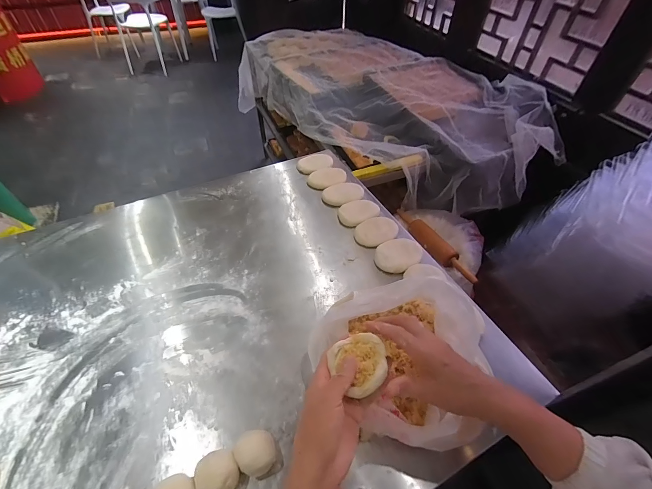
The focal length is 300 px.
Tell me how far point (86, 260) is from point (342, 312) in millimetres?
565

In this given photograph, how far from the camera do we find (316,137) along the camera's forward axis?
1075mm

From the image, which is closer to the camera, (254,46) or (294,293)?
(294,293)

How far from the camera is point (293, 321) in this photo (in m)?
0.563

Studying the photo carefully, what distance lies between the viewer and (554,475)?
0.307 metres

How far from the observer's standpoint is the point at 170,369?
50.3 cm

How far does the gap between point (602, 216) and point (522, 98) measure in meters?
0.606

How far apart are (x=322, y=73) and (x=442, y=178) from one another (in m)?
0.771

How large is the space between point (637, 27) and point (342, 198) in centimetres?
88.9

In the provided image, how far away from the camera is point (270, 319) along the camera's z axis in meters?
0.570

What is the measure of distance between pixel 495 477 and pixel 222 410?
2.959ft

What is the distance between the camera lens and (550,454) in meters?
0.304

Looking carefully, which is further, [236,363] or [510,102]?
[510,102]

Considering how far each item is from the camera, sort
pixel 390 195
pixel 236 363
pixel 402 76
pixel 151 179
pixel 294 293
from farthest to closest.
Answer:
pixel 151 179 → pixel 390 195 → pixel 402 76 → pixel 294 293 → pixel 236 363

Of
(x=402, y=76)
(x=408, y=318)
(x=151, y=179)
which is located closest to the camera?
(x=408, y=318)

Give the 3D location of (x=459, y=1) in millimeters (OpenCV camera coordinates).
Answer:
(564, -1025, 1285)

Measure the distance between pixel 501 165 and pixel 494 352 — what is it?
621 mm

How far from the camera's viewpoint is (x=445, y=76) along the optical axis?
1.232 m

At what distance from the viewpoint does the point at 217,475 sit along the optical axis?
374mm

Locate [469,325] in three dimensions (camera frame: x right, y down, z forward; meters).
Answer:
(0.219, 0.123, 0.464)

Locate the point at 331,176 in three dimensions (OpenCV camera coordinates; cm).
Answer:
(1.6, -18.5, 83.2)

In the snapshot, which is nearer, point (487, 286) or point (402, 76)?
point (487, 286)

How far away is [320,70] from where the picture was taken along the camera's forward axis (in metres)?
1.370
